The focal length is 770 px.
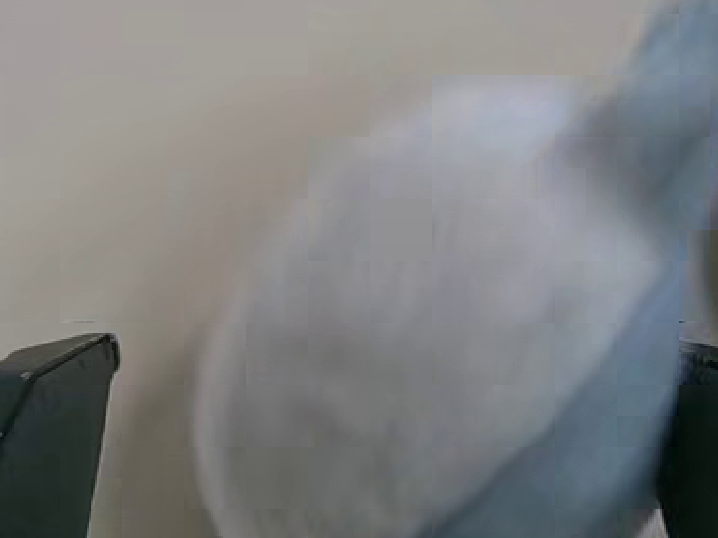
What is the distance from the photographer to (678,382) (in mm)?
87

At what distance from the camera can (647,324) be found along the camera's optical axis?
7.8 centimetres

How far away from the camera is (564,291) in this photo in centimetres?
7.8

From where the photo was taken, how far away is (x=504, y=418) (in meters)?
0.076

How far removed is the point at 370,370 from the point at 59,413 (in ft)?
0.110

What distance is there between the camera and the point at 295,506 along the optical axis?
8.7 cm

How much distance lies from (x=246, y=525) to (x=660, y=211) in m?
0.060

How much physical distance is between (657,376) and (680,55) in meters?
0.033

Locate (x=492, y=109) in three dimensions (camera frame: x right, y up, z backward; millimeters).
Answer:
(16, 19, -92)

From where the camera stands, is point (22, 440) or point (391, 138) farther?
point (391, 138)

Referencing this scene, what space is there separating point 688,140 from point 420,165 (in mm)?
28

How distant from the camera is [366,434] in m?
0.081

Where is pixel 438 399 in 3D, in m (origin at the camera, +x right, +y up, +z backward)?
(0.008, -0.013, -0.078)

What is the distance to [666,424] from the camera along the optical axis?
88 mm

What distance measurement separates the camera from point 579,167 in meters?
0.084

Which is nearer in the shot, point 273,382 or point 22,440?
point 22,440

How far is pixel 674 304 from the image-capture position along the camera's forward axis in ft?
0.264

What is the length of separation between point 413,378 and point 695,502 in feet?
0.114

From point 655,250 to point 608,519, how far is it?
0.100 ft

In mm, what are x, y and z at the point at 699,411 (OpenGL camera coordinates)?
(37, -16, -86)
